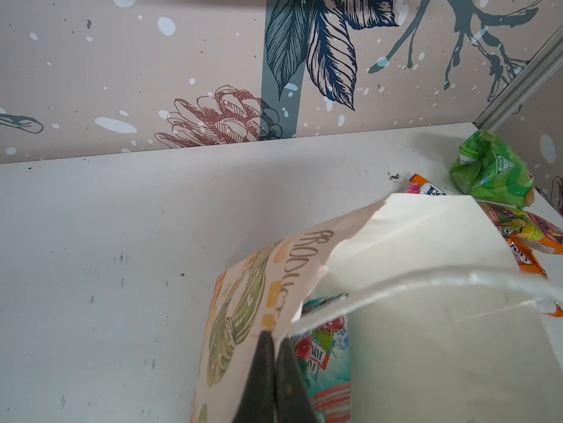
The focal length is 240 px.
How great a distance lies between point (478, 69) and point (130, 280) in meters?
0.820

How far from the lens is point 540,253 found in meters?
0.480

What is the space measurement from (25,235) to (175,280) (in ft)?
0.807

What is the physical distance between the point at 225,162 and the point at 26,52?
0.319 meters

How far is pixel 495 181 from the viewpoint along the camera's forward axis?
466 millimetres

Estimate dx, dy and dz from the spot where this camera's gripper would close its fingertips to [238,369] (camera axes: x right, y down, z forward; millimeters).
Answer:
(-14, 14, 7)

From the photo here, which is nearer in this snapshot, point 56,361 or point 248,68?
point 56,361

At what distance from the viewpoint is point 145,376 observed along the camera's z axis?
29.3cm

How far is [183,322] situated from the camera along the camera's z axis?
1.080 ft

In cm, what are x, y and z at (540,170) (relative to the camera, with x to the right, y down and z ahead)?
(63.8, -9.6, 61.2)

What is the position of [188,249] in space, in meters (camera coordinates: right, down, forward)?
(-0.152, 0.057, 0.382)

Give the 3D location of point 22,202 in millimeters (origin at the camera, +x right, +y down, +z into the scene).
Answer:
(-435, -14, 380)

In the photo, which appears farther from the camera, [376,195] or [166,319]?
[376,195]

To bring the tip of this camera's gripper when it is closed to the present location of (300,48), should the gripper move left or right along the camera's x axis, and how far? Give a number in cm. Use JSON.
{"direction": "right", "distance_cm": 3.8}

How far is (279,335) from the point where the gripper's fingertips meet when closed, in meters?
0.010

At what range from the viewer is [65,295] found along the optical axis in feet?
1.059

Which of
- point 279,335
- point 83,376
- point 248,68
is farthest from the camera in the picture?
point 248,68

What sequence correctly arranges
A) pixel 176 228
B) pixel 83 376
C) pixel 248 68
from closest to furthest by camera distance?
1. pixel 83 376
2. pixel 176 228
3. pixel 248 68

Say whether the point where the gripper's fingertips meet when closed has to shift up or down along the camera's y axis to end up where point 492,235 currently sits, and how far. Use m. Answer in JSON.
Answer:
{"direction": "up", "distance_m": 0.034}

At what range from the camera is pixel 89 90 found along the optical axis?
1.235 feet

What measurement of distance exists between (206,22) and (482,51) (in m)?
0.584

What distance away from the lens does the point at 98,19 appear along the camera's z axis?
1.029 ft

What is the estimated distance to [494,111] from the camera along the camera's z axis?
66.6 centimetres

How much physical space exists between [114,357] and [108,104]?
0.375 meters

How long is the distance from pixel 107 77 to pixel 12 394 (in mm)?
415

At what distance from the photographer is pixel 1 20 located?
11.24 inches

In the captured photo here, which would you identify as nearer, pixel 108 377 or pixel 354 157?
pixel 108 377
